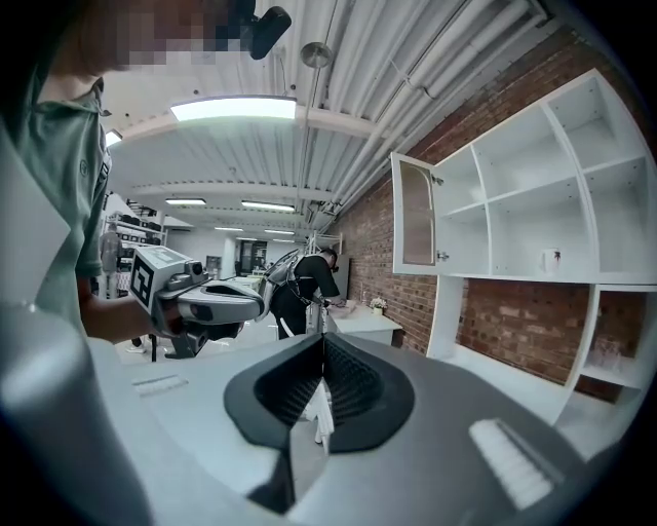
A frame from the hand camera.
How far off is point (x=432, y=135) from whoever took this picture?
1.02 m
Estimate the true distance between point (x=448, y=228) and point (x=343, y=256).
2.13 m
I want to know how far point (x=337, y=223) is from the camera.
4.05 m
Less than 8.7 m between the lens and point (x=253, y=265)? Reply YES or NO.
YES
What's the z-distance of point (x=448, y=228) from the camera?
0.75 m
